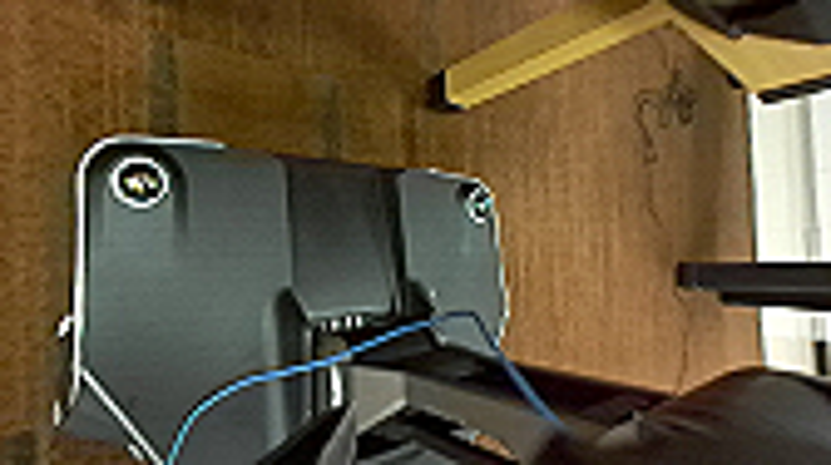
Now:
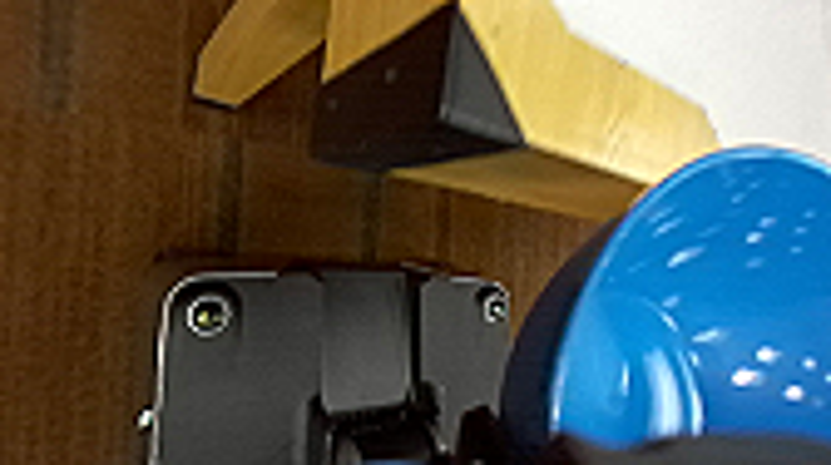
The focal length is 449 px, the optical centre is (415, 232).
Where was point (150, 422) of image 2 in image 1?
[72, 326]
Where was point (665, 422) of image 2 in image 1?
out of view
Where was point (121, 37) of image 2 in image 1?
out of view
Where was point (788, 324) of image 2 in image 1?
out of view
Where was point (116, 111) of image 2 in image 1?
out of view
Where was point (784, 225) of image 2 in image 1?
out of view
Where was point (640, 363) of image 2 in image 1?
out of view
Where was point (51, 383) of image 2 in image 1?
out of view
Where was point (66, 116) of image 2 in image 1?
out of view
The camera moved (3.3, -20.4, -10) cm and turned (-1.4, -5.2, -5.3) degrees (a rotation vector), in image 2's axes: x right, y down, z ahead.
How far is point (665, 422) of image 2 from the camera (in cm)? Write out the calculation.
Match in image 1: out of view, so can't triangulate
Depth ≈ 18.1 cm
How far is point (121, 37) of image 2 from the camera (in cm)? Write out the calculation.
Match in image 1: out of view, so can't triangulate
Depth ≈ 77.6 cm
